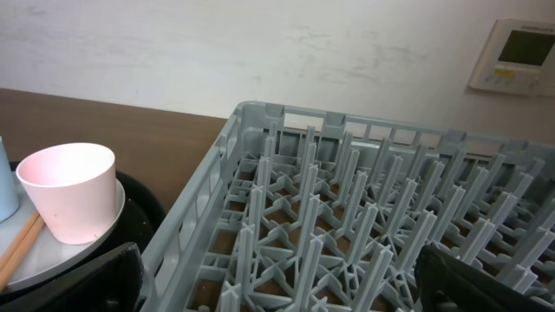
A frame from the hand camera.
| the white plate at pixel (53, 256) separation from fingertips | 28.8 cm |
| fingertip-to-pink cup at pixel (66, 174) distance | 28.8 cm |
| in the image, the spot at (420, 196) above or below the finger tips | above |
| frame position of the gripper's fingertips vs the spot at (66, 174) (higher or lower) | lower |
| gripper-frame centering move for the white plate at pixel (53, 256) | left by 21.8 cm, down by 13.2 cm |
